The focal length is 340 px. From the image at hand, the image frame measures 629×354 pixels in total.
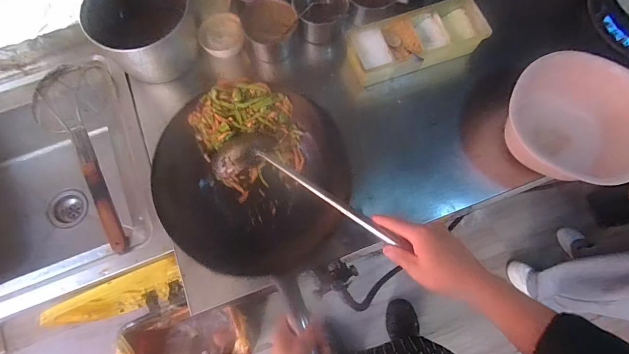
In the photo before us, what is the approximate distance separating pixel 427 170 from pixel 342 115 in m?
0.222

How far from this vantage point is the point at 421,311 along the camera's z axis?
4.651 feet

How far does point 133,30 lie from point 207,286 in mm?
631

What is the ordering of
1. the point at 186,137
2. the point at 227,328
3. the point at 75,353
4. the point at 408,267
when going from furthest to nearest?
the point at 75,353 → the point at 227,328 → the point at 186,137 → the point at 408,267

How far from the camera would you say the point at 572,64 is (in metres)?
0.728

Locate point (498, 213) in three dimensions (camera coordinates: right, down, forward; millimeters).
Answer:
(777, 157, 1456)

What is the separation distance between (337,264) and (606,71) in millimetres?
666

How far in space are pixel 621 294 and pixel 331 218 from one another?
1.020 metres

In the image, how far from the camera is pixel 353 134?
0.758m

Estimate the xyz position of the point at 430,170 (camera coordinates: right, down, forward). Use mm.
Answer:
(251, -14, 744)

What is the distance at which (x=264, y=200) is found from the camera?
0.698 meters

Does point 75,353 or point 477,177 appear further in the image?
point 75,353

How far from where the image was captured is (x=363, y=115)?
2.538 feet

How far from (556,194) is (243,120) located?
1457 mm

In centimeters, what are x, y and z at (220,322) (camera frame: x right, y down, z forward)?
(-31.9, 49.3, 111.3)

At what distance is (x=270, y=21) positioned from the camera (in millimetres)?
831

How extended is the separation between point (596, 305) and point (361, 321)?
0.771 m

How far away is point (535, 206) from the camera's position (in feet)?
4.848

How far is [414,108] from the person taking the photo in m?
0.785

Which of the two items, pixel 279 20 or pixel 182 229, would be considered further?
pixel 279 20

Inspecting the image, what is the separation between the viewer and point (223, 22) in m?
0.821

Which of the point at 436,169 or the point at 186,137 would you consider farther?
the point at 436,169

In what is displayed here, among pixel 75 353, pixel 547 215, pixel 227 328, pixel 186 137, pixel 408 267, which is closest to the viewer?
pixel 408 267
